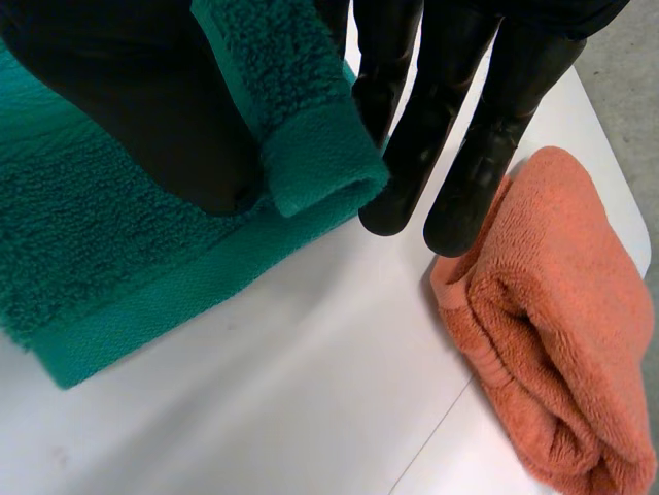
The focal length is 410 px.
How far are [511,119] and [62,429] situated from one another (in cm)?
18.2

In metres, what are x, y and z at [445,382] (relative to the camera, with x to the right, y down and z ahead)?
(0.075, 0.087, 0.254)

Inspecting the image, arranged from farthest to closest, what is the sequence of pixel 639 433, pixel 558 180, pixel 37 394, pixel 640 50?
pixel 640 50 > pixel 558 180 > pixel 639 433 > pixel 37 394

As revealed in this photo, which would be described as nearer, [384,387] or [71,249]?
[71,249]

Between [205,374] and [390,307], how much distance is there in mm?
115

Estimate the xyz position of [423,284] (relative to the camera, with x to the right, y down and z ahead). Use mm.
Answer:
(63, 26, 262)

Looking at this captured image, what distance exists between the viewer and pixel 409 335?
0.806 ft

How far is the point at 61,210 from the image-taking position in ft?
0.497

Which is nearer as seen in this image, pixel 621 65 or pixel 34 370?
pixel 34 370

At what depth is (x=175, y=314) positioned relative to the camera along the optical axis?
164mm

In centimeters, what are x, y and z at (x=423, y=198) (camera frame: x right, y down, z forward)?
(6.8, -3.2, 28.1)

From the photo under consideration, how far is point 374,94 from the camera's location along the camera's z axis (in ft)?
0.432

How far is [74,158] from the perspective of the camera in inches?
6.22

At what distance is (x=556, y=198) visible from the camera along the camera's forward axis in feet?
0.918

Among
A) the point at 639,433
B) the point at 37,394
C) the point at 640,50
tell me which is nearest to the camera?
the point at 37,394

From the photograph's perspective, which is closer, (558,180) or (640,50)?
(558,180)

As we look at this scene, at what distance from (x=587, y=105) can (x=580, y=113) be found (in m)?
0.042

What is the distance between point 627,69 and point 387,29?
54.0 centimetres

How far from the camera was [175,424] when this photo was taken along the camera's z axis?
16.3 cm

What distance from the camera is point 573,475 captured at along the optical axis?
0.255 m

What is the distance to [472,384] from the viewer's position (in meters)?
0.268

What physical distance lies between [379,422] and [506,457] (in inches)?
4.61

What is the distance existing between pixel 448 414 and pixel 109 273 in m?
0.207
